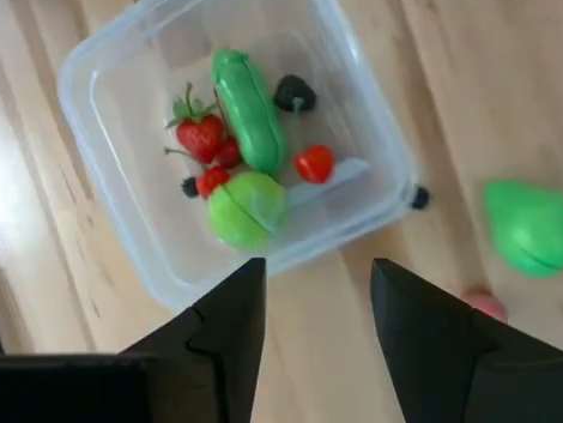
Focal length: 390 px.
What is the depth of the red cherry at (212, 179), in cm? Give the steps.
Physical size ≈ 2.4 cm
Opposite edges: (198, 191), (225, 169)
Size in pixels = √((225 − 198)² + (191 − 169)²) = 35 px
Distance = focal length × physical size ÷ size in pixels = 390 × 2.4 ÷ 35 = 26.7 cm
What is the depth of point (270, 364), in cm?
28.6
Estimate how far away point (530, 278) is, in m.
0.242
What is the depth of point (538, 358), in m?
0.056
